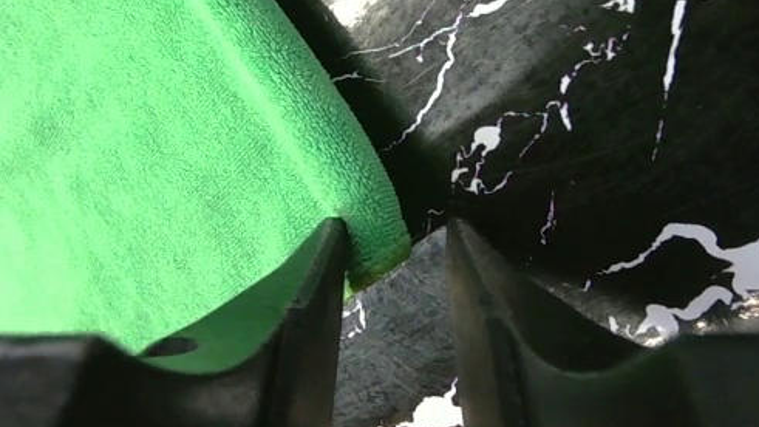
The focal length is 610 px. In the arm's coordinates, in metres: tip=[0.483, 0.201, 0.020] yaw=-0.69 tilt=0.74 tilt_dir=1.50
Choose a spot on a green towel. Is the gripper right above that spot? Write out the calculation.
Green towel: at (125, 133)
Spot straight below the gripper: (397, 229)
Offset right in the picture ≈ -0.103 m
Offset up in the picture ≈ 0.011 m
Picture right, in the arm's axes = (cos(yaw), sin(yaw)) = (cos(-0.69), sin(-0.69)) = (0.771, -0.637)
Picture up, in the arm's axes = (-sin(yaw), cos(yaw)) = (0.637, 0.771)
Move = offset right * picture right + offset up * picture up = -0.103 * (0.771, -0.637) + 0.011 * (0.637, 0.771) = (-0.072, 0.074) m
Target = tip + move = (0.483, 0.201) + (-0.072, 0.074) = (0.411, 0.275) m
Distance to move = sqrt((-0.072)^2 + 0.074^2) = 0.103 m
Lined up (within 0.02 m)? 0.103 >= 0.02, so no
